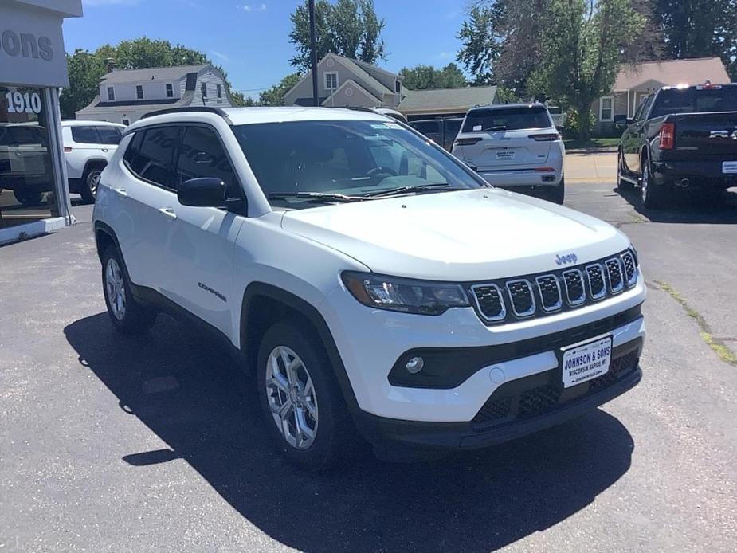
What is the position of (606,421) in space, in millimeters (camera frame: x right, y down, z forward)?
(1412, 862, 4137)

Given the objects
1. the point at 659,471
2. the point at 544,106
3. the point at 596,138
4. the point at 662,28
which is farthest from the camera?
the point at 662,28

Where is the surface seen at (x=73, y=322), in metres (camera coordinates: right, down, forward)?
(-2.81, 0.44, 6.64)

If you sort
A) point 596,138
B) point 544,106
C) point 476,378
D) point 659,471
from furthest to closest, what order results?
point 596,138 > point 544,106 > point 659,471 > point 476,378

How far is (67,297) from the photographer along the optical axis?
24.8 feet

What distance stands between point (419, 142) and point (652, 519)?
3.03m

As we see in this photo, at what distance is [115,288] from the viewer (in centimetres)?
608

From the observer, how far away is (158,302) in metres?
5.18

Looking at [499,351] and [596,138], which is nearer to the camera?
[499,351]

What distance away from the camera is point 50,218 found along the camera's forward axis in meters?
12.6

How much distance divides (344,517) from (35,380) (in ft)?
10.1

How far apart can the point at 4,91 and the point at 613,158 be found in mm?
21620

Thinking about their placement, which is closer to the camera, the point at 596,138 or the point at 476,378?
the point at 476,378

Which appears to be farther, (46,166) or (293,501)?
(46,166)

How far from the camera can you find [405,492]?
3.45m

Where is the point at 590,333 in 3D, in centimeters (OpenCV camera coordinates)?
(106, 27, 333)

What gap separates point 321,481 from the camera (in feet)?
11.7

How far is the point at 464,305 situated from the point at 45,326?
16.2 feet

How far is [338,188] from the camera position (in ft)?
13.9

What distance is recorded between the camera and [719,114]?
10000mm

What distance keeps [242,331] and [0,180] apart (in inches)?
376

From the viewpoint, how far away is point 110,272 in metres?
6.15

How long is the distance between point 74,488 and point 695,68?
176 ft
